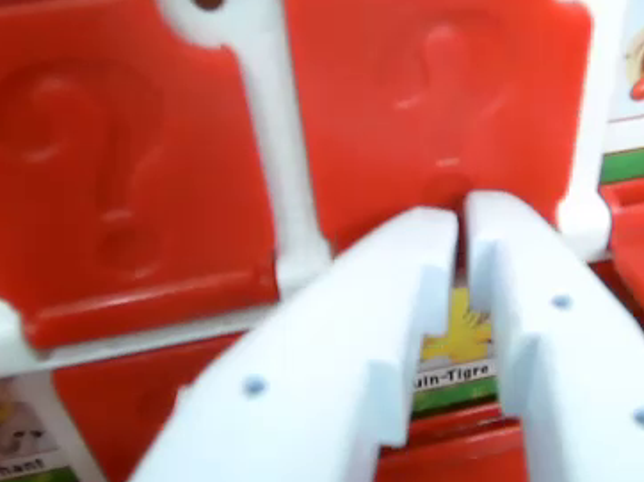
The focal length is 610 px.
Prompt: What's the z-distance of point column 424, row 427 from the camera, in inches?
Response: 3.9

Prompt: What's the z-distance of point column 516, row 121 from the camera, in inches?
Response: 2.3

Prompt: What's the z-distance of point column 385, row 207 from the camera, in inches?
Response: 2.5

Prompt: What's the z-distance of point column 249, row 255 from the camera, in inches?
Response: 2.6

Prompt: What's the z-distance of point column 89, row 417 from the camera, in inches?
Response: 3.2

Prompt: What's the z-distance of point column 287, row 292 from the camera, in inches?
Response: 2.7

